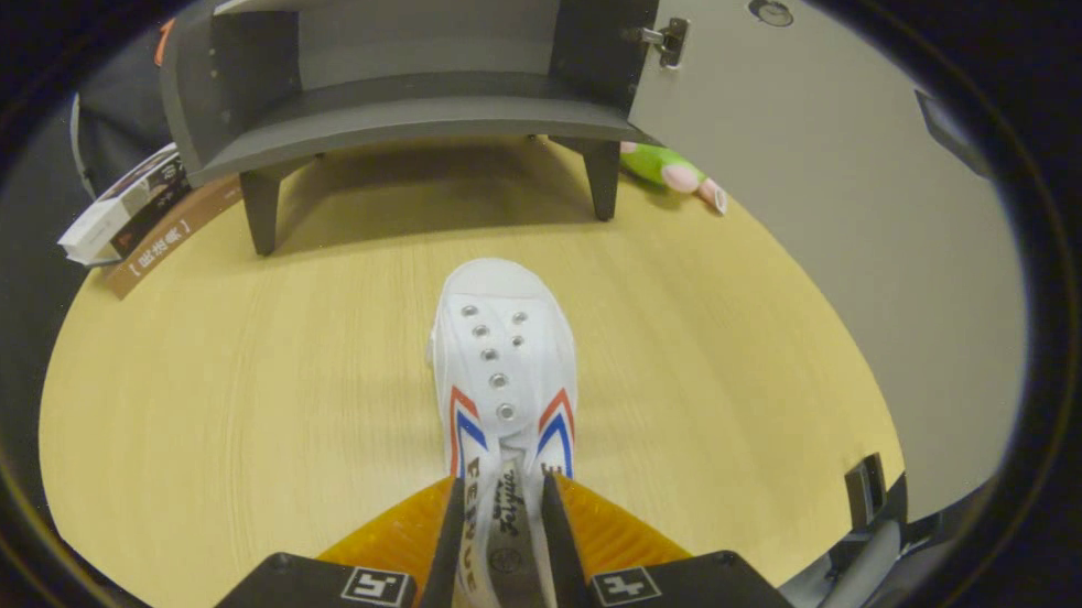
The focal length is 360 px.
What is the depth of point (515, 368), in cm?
16.0
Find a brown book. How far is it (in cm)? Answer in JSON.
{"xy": [214, 197], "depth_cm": 28.2}
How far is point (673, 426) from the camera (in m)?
0.196
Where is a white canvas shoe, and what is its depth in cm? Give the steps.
Pixel: (483, 418)
Edges: (445, 451), (573, 434)
Size in pixels = √((573 - 445)² + (451 - 434)²) = 129 px
Physical size ≈ 5.8 cm
Depth = focal length × physical size / size in pixels = 360 × 5.8 / 129 = 16.2 cm
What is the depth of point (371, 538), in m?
0.098
